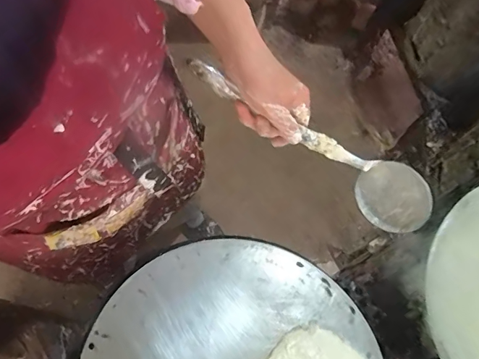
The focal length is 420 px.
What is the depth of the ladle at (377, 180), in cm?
49.5
